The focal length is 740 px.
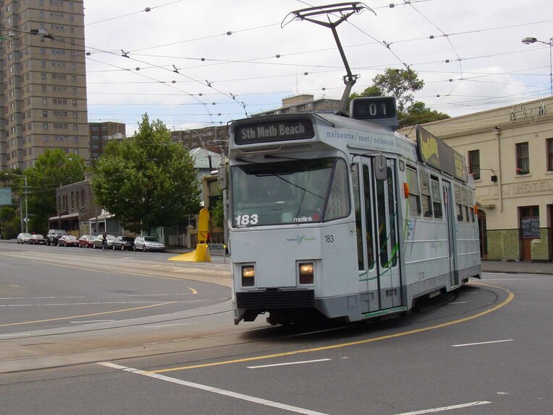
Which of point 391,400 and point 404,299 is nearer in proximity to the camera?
point 391,400

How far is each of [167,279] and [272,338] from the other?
2053 centimetres

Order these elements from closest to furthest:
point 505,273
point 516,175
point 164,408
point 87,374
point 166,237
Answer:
1. point 164,408
2. point 87,374
3. point 505,273
4. point 516,175
5. point 166,237

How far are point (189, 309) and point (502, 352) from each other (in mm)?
10927

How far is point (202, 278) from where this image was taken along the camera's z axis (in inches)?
1272

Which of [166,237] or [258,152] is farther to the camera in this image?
[166,237]

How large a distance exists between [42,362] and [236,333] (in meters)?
3.85

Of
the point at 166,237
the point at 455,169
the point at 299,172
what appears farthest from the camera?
the point at 166,237

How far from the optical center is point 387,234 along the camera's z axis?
1233cm

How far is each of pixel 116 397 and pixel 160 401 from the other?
0.54 meters

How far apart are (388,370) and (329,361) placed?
3.17ft

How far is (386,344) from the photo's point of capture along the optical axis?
35.1 ft

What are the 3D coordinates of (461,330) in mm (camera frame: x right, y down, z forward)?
(2972, 1986, 12020)

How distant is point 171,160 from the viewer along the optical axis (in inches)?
2665

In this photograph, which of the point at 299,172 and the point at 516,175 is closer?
the point at 299,172

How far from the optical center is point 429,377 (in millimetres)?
8220

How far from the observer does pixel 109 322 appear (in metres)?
16.3

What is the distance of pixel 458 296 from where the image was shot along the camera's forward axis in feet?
61.3

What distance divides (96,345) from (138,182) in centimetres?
5510

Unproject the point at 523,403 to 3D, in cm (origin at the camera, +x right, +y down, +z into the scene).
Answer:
(232, 184, 703)

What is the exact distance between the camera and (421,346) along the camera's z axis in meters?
10.4

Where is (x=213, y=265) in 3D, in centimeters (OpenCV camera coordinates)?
(-338, 311, 4002)

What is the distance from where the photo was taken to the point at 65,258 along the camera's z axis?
4956 centimetres
